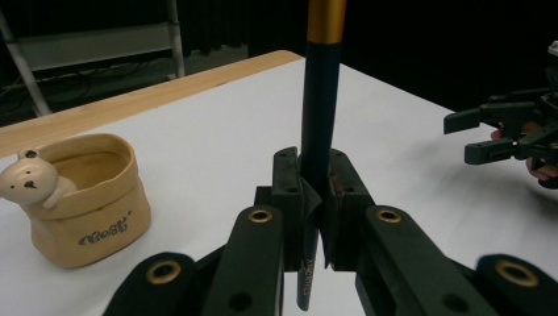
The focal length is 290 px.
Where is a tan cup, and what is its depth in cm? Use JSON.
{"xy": [88, 211], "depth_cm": 19.6}
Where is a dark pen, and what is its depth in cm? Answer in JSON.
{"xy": [320, 132], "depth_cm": 8.5}
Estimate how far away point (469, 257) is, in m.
0.274
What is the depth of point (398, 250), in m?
0.059
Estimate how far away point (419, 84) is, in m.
0.867
